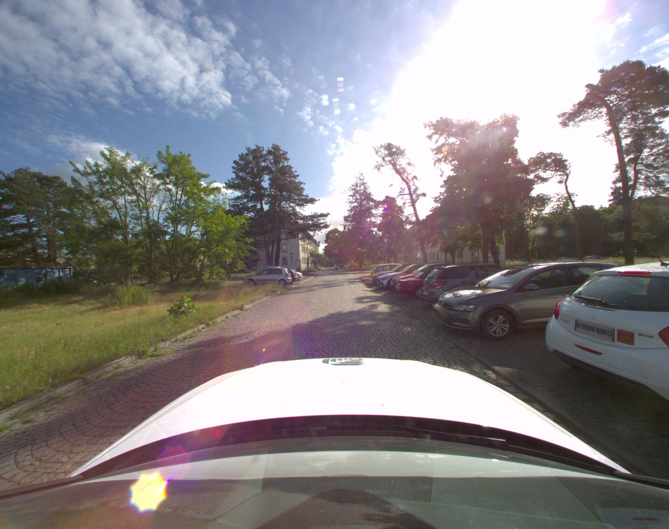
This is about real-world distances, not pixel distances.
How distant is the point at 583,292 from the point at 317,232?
39.4m

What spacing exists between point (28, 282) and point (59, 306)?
234 inches

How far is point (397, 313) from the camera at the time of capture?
785cm

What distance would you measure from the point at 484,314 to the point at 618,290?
2411 mm

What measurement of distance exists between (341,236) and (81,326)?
239ft

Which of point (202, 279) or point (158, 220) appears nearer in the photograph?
point (202, 279)

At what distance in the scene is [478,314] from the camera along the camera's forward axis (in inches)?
195

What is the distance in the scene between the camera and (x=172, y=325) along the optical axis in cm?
617

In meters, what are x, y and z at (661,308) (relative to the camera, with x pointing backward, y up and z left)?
(-2.38, -0.43, -3.06)

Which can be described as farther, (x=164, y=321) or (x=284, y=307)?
(x=284, y=307)

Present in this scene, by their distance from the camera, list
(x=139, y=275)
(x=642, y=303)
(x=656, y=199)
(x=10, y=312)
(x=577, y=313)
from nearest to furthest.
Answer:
1. (x=642, y=303)
2. (x=577, y=313)
3. (x=10, y=312)
4. (x=139, y=275)
5. (x=656, y=199)

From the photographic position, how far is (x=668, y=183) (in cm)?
3830

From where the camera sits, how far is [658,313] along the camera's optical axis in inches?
93.6

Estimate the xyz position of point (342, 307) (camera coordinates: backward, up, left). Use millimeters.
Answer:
(-8748, -1538, -107)

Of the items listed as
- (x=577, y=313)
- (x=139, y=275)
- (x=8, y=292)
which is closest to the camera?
(x=577, y=313)

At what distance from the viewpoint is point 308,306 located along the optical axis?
9205 millimetres

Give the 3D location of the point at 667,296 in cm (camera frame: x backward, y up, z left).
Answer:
(-241, -32, -316)

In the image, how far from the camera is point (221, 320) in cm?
792

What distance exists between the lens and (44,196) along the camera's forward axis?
40988mm

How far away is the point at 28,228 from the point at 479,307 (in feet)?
206

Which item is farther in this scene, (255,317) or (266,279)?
(266,279)

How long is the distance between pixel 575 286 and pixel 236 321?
24.7 ft

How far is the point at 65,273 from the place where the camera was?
1718 centimetres
